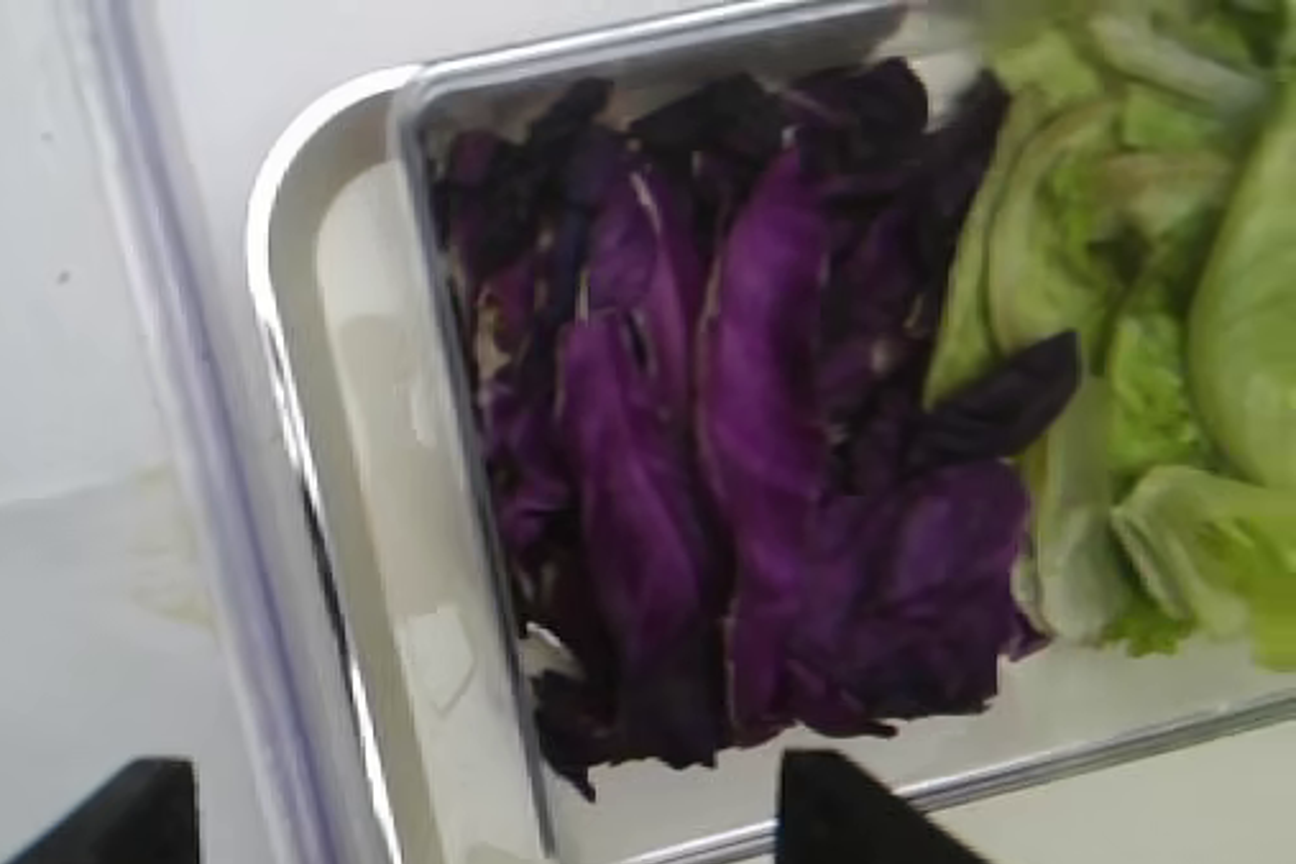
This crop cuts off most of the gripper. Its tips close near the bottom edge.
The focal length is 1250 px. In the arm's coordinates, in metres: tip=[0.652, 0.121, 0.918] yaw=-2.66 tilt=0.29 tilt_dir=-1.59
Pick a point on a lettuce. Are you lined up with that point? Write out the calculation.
Lettuce: at (1146, 387)
Going straight down, the gripper lands at: (386, 620)
Offset right in the picture ≈ 0.142 m
Offset up in the picture ≈ 0.044 m
Picture right, in the arm's axes = (cos(yaw), sin(yaw)) = (cos(-2.66), sin(-2.66)) = (-0.886, -0.463)
Picture up, in the arm's axes = (-sin(yaw), cos(yaw)) = (0.463, -0.886)
Move = offset right × picture right + offset up × picture up = 0.142 × (-0.886, -0.463) + 0.044 × (0.463, -0.886) = (-0.105, -0.105) m
Goal = tip + move = (0.652, 0.121) + (-0.105, -0.105) = (0.547, 0.016) m
Length of the move = √((-0.105)² + (-0.105)²) = 0.148 m
Lined up (within 0.02 m)? 0.148 ≥ 0.02, so no
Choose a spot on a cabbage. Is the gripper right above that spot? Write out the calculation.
Cabbage: at (747, 515)
Going straight down, the gripper lands at: (386, 620)
Offset right in the picture ≈ 0.059 m
Offset up in the picture ≈ 0.023 m
Picture right, in the arm's axes = (cos(yaw), sin(yaw)) = (cos(-2.66), sin(-2.66)) = (-0.886, -0.463)
Picture up, in the arm's axes = (-sin(yaw), cos(yaw)) = (0.463, -0.886)
Move = offset right × picture right + offset up × picture up = 0.059 × (-0.886, -0.463) + 0.023 × (0.463, -0.886) = (-0.042, -0.048) m
Goal = tip + move = (0.652, 0.121) + (-0.042, -0.048) = (0.610, 0.073) m
Length of the move = √((-0.042)² + (-0.048)²) = 0.064 m
Lined up (within 0.02 m)? 0.064 ≥ 0.02, so no
